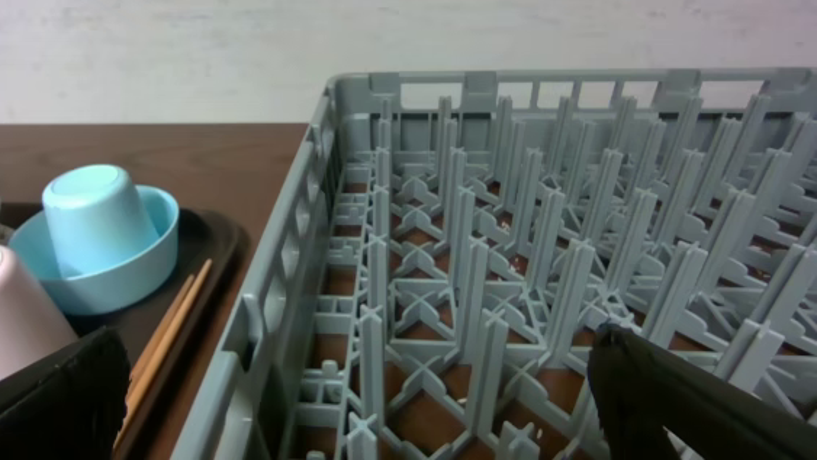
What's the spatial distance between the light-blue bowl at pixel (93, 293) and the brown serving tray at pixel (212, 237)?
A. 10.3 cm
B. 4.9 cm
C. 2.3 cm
A. 10.3 cm

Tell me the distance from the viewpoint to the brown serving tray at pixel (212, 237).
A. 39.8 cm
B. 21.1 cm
A. 39.8 cm

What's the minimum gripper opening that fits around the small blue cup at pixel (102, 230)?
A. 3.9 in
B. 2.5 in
B. 2.5 in

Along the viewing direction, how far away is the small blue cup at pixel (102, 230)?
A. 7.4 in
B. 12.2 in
B. 12.2 in

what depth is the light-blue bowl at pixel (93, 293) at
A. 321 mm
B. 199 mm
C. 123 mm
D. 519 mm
A. 321 mm

